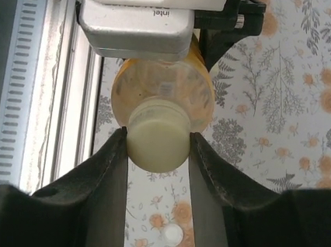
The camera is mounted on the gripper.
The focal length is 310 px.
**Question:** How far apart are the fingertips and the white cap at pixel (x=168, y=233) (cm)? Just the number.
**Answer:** 33.3

